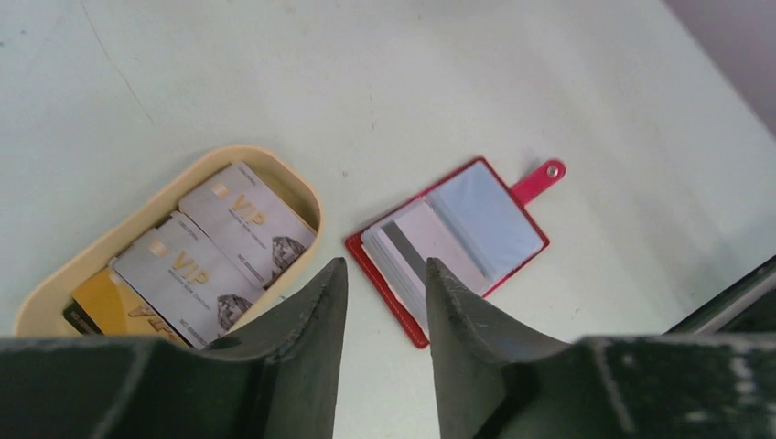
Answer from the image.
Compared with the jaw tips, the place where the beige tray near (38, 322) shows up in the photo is lower.
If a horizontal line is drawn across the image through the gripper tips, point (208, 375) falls below it.
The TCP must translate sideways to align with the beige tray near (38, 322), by 206 millimeters to the left.
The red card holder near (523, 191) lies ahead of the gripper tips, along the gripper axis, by 176 millimeters.
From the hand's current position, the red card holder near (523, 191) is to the right.
